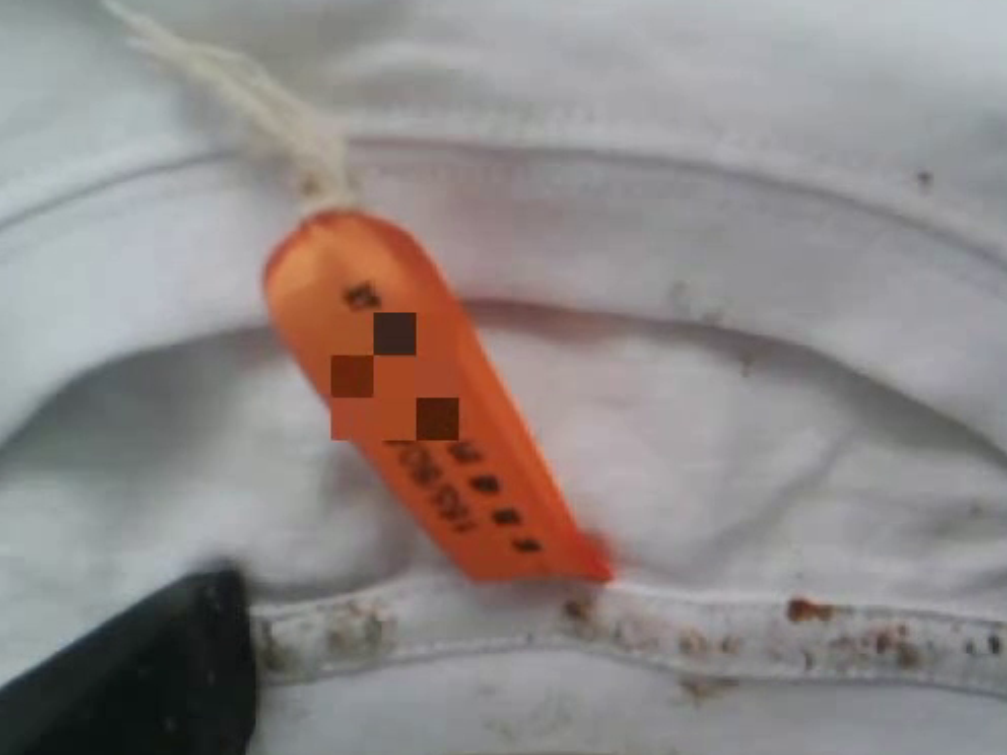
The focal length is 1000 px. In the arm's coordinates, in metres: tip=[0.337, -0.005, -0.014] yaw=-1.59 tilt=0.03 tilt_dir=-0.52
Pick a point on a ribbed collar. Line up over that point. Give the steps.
Ribbed collar: at (683, 650)
Where the gripper would land: (650, 620)
Error right in the image ≈ 0.004 m
Error up in the image ≈ -0.005 m
Image right, in the arm's axes = (cos(yaw), sin(yaw)) = (cos(-1.59), sin(-1.59)) = (-0.019, -1.000)
Image up, in the arm's axes = (-sin(yaw), cos(yaw)) = (1.000, -0.019)
Move = error right * image right + error up * image up = 0.004 * (-0.019, -1.000) + (-0.005) * (1.000, -0.019) = (-0.005, -0.004) m
Target = tip + move = (0.337, -0.005) + (-0.005, -0.004) = (0.332, -0.009) m
Distance to move = sqrt((-0.005)^2 + (-0.004)^2) = 0.006 m
Lined up before the move (within 0.02 m)? 0.006 < 0.02, so yes
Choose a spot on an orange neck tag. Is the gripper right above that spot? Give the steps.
Orange neck tag: at (429, 406)
Where the gripper would land: (650, 620)
Error right in the image ≈ -0.024 m
Error up in the image ≈ 0.033 m
Image right, in the arm's axes = (cos(yaw), sin(yaw)) = (cos(-1.59), sin(-1.59)) = (-0.019, -1.000)
Image up, in the arm's axes = (-sin(yaw), cos(yaw)) = (1.000, -0.019)
Move = error right * image right + error up * image up = -0.024 * (-0.019, -1.000) + 0.033 * (1.000, -0.019) = (0.033, 0.023) m
Target = tip + move = (0.337, -0.005) + (0.033, 0.023) = (0.370, 0.018) m
Distance to move = sqrt(0.033^2 + 0.023^2) = 0.040 m
Lined up (within 0.02 m)? 0.040 >= 0.02, so no
